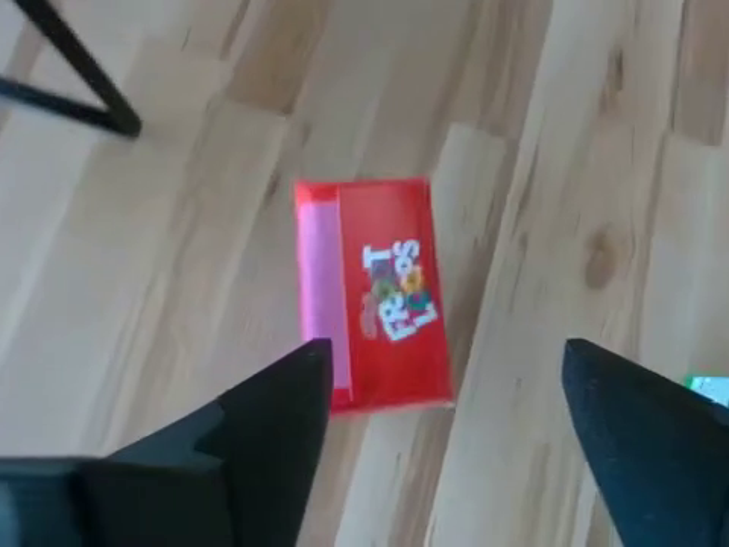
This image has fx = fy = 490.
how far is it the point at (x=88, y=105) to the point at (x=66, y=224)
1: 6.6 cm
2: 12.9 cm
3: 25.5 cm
1
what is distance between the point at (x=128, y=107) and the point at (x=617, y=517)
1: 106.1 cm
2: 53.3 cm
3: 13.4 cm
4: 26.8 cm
4
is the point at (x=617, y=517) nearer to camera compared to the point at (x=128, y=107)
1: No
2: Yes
2
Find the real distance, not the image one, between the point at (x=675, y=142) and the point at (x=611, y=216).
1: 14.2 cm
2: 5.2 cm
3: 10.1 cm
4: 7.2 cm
4
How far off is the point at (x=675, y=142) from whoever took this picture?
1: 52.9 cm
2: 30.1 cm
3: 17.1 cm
2
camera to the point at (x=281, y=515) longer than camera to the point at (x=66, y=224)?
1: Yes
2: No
2
